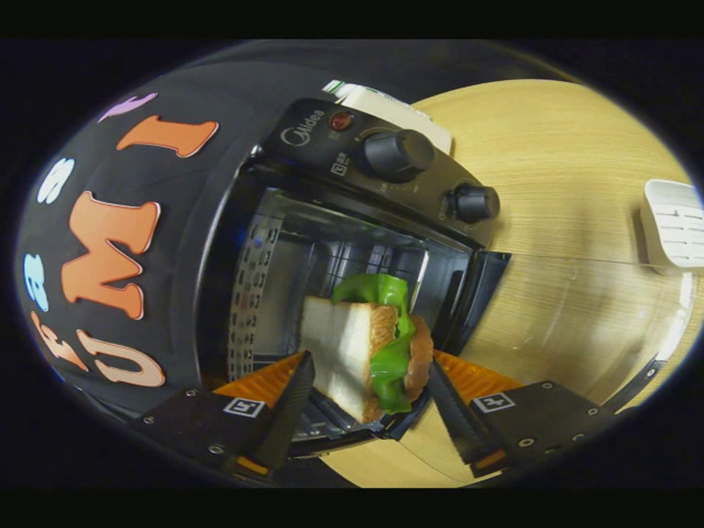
Input: If you measured straight from the surface at 449,261 to the light wood table at 550,167 with a ruler, what would you get?
Output: 13.8 cm
Input: Let me know the depth of the light wood table at 550,167.
Output: 13.4 cm
Input: Tell me by how much the surface at 507,352 is farther from the camera than the surface at 230,407.
Output: 8.1 cm
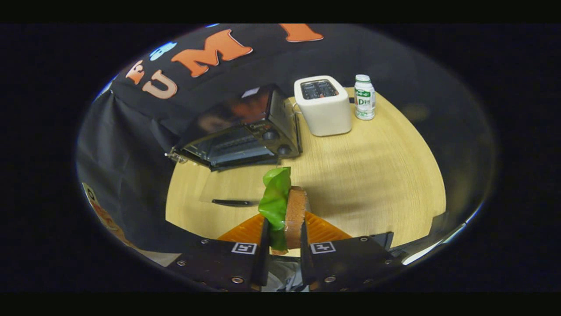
Input: If you measured straight from the surface at 228,184 to the food at 285,206 with a ruler, what would you get?
Output: 37.7 cm
Input: Let me know the depth of the food at 285,206.
Output: 13.1 cm
